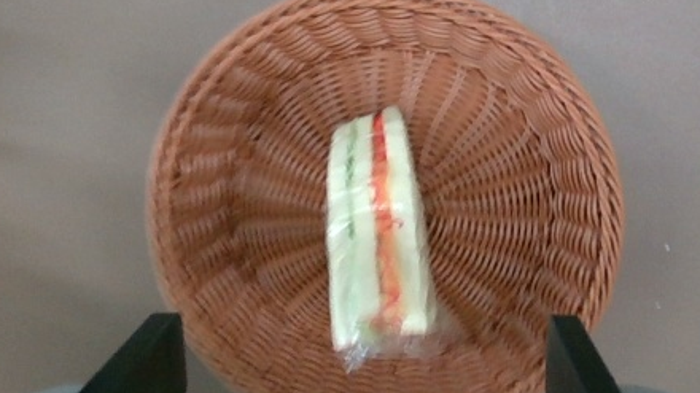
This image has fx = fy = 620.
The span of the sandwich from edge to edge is 0.056 m.
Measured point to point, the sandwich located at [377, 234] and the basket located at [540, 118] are 0.131 m apart.
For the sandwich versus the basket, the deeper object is the basket.
